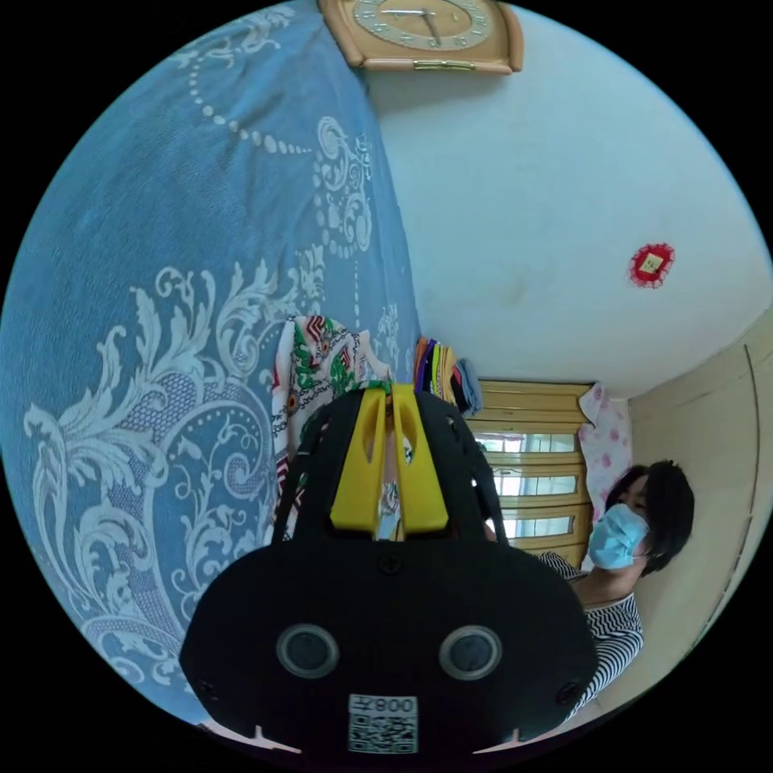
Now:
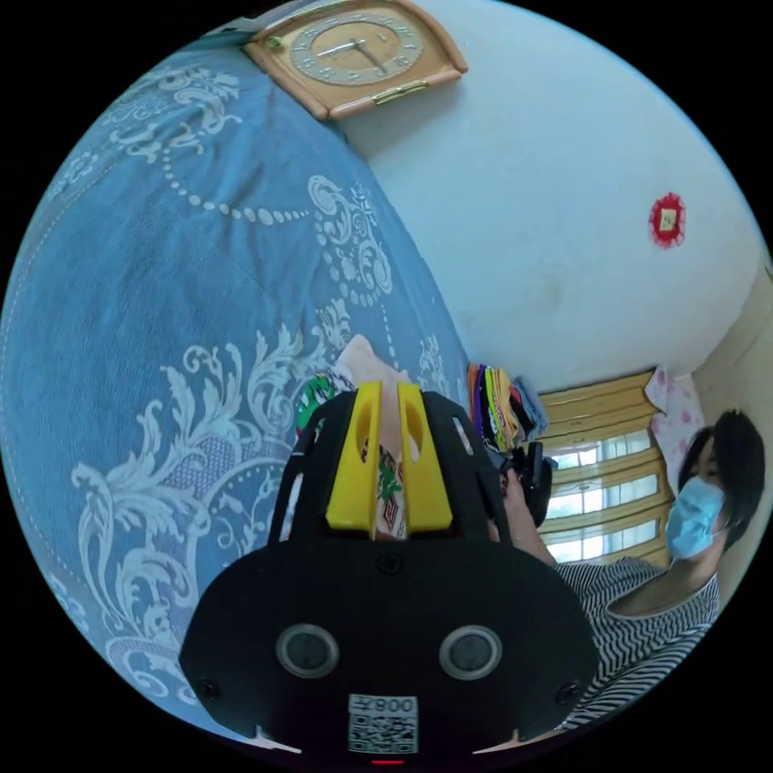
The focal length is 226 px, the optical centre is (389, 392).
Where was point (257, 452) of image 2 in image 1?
[219, 393]
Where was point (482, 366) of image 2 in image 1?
[432, 341]
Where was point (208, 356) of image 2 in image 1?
[181, 280]
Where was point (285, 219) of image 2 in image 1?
[288, 151]
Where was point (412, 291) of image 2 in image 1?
[385, 253]
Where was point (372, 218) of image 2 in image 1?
[367, 172]
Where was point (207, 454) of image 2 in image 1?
[168, 392]
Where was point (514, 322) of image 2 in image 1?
[472, 307]
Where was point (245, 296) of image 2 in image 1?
[232, 222]
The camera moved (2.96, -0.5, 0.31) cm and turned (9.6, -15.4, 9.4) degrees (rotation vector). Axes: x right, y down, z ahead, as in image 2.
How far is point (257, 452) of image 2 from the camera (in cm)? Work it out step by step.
In image 1: (219, 393)
Lens distortion: too large to triangulate
Depth ≈ 18.4 cm
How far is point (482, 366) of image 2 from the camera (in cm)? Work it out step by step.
In image 1: (432, 341)
Lens distortion: small
With the camera's turn undone = (432, 341) rotated by (-9.6, 15.4, -9.4) degrees = (491, 365)
Disparity in x = 491 − 482 = 9 px, too small to triangulate
Depth ≈ 133.9 cm
